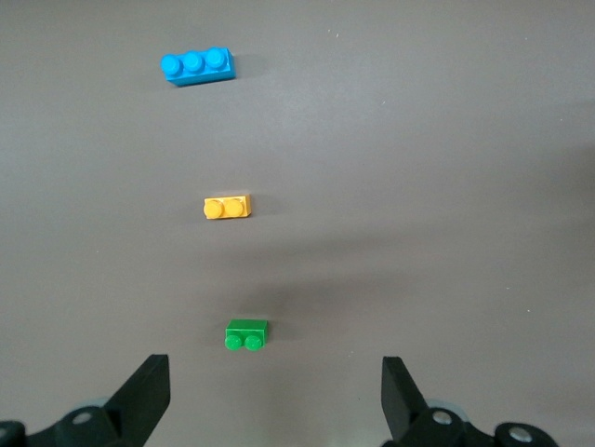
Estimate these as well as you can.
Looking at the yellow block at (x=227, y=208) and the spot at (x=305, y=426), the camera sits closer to the yellow block at (x=227, y=208).
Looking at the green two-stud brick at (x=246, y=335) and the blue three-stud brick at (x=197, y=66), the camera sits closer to the blue three-stud brick.
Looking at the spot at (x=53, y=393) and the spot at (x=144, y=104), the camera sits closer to the spot at (x=144, y=104).
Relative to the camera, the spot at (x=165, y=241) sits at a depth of 59.2 cm.
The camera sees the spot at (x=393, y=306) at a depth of 60.1 cm.
